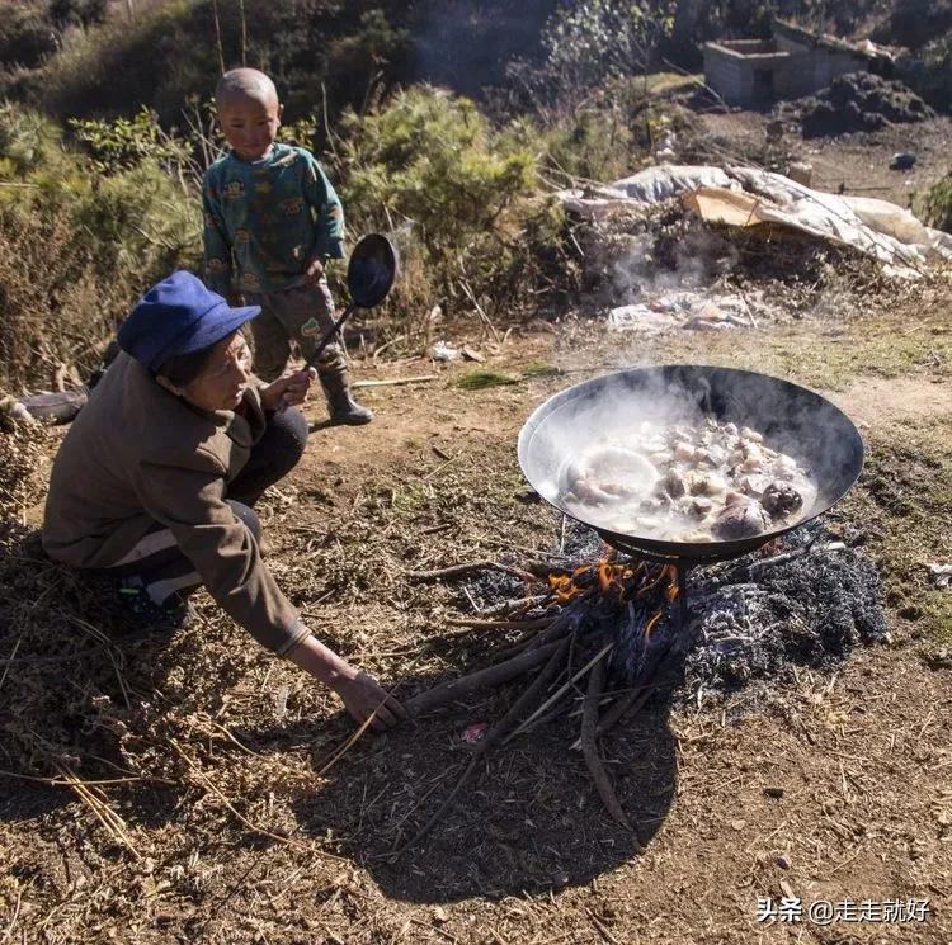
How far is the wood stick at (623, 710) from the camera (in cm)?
307.4
